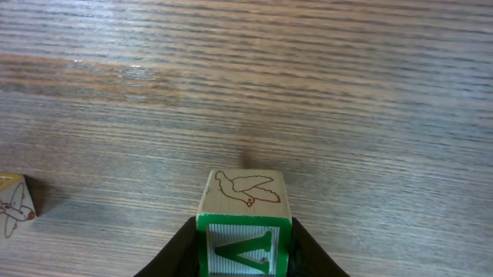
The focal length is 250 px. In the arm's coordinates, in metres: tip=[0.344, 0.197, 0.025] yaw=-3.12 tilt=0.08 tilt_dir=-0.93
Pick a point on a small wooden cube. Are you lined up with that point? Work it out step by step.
Small wooden cube: at (243, 214)
Where the gripper would land: (243, 229)
Offset right in the picture ≈ 0.000 m
Offset up in the picture ≈ 0.016 m
Picture right, in the arm's axes = (cos(yaw), sin(yaw)) = (cos(-3.12), sin(-3.12)) = (-1.000, -0.022)
Picture up, in the arm's axes = (-sin(yaw), cos(yaw)) = (0.022, -1.000)
Move = offset right × picture right + offset up × picture up = 0.000 × (-1.000, -0.022) + 0.016 × (0.022, -1.000) = (0.000, -0.016) m
Target = tip + move = (0.344, 0.197) + (0.000, -0.016) = (0.344, 0.181) m
Length of the move = √(0.000² + (-0.016)²) = 0.016 m
Lined up (within 0.02 m)? 0.016 < 0.02, so yes
